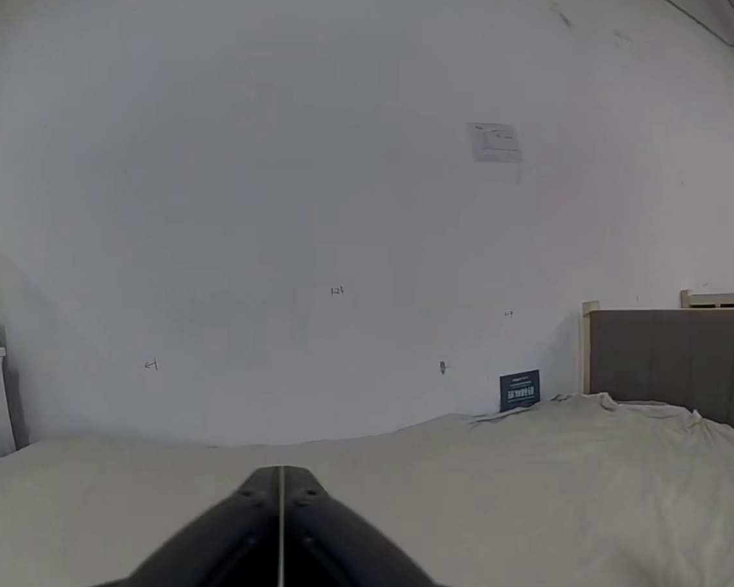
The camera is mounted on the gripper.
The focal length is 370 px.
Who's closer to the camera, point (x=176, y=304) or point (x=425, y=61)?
Point (x=176, y=304)
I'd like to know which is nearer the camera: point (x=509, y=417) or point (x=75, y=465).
Point (x=75, y=465)
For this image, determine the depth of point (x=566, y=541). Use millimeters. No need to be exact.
460 millimeters
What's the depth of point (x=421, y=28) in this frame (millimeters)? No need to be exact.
1302 millimeters
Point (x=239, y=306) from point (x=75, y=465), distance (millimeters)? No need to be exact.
715 millimeters
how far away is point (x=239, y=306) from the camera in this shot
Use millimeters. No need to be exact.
1128 millimeters
